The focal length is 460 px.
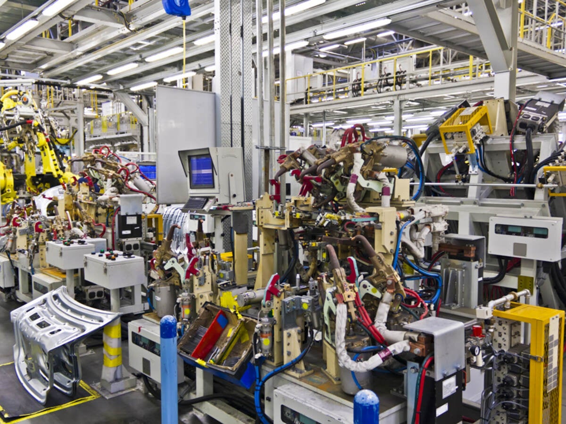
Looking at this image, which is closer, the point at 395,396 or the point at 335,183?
the point at 395,396

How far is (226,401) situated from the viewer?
3.32 meters

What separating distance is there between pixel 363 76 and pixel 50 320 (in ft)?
29.0

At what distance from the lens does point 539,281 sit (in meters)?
4.33

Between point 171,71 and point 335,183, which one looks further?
point 171,71

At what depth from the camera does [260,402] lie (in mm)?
2838

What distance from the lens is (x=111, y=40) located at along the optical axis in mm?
9609

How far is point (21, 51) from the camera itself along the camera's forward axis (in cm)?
1027

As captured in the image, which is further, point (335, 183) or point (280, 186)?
point (280, 186)

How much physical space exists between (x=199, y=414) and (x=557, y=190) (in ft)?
12.7

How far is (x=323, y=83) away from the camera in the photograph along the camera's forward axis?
59.9 feet

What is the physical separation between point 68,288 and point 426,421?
4.07 meters

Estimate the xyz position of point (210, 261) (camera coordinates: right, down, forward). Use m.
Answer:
(-0.56, 0.38, 3.51)

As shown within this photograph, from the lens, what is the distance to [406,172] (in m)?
5.65

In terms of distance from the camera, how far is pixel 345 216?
9.70 feet

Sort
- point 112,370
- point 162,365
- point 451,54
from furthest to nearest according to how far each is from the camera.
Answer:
point 451,54, point 112,370, point 162,365

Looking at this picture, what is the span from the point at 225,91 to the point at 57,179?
17.7 ft

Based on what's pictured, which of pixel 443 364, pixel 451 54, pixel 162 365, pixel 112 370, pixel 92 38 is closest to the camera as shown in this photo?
pixel 443 364

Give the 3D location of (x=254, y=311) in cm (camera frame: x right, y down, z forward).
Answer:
(-22, 78, 361)

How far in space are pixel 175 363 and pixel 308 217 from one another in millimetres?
1373

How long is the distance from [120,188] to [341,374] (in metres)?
4.58

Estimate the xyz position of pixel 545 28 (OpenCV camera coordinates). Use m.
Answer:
(4.87, -3.41, 8.55)

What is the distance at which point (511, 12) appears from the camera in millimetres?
5816
